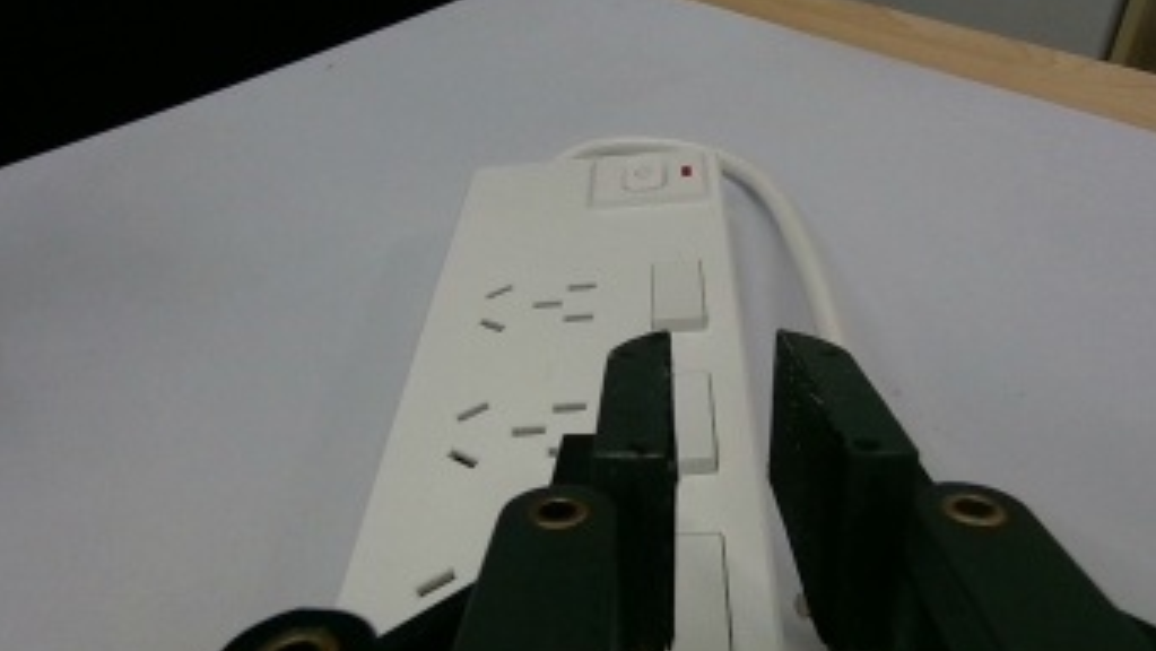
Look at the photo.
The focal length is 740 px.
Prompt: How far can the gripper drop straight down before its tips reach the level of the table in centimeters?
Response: 6.9

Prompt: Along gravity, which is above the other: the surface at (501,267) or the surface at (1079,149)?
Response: surface at (501,267)

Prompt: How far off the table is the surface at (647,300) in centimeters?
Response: 2.4

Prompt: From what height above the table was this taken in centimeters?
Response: 15.3

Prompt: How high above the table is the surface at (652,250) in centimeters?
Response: 2.4

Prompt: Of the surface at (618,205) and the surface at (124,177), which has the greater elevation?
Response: surface at (618,205)

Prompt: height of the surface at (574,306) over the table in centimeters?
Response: 2.5

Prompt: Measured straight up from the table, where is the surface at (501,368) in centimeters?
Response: 2.5

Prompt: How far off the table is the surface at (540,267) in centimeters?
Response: 2.4

